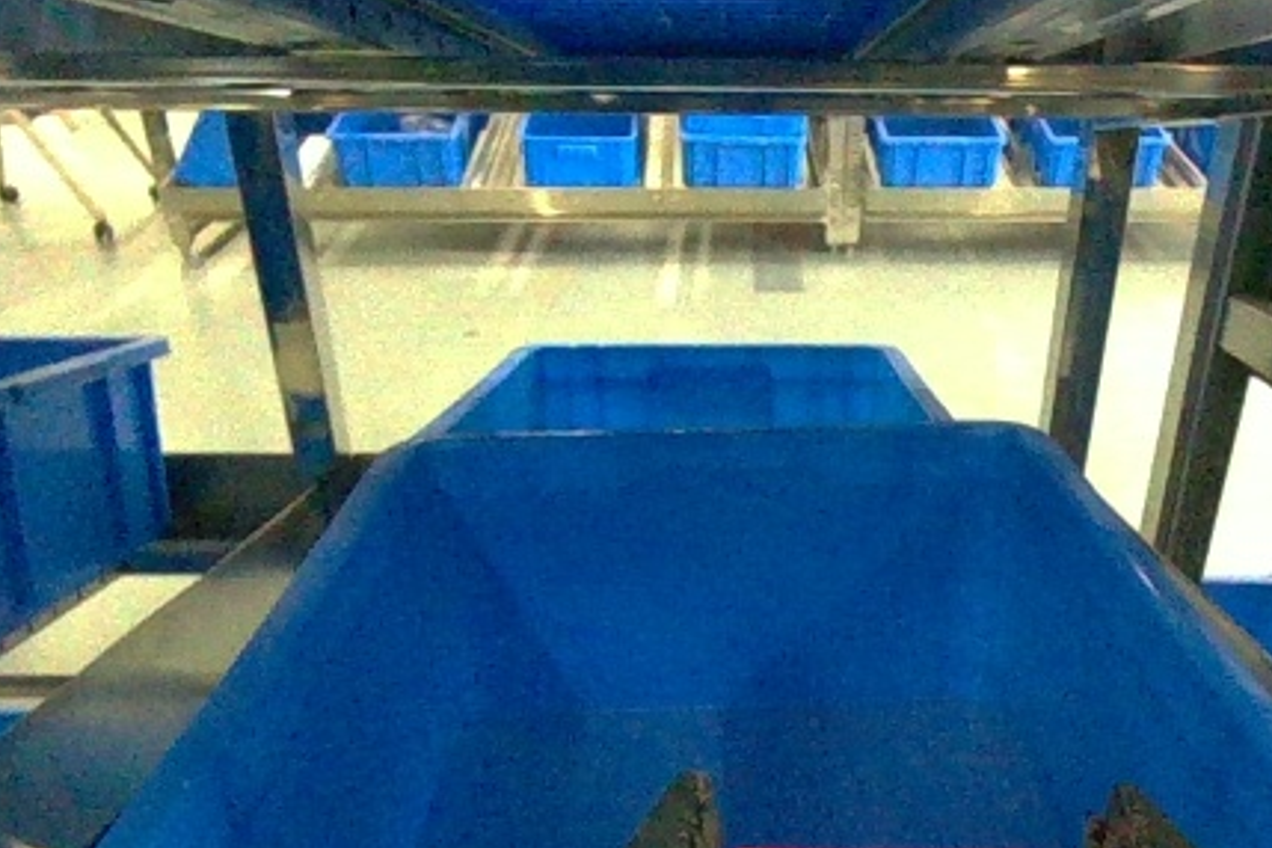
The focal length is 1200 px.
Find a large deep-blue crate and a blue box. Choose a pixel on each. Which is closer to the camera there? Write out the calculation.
Large deep-blue crate: pixel (37, 469), depth ≈ 86.5 cm
Blue box: pixel (624, 383), depth ≈ 104.2 cm
Comparison: 86.5 < 104.2
Closer: large deep-blue crate
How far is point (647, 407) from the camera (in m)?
1.06
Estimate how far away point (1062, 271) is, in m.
1.00
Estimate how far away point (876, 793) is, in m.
0.60
